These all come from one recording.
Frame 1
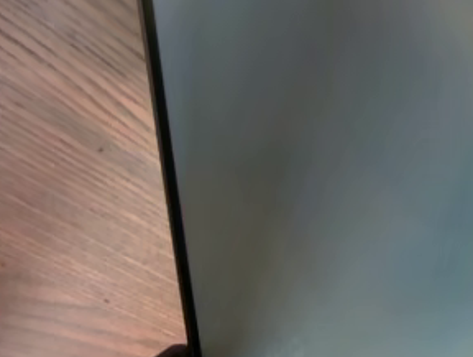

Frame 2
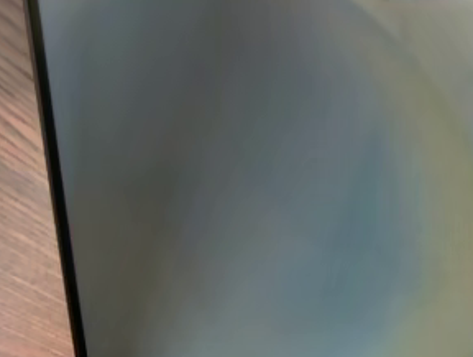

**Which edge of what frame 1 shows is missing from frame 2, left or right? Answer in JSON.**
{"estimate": "left"}

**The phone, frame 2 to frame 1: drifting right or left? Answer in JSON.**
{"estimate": "right"}

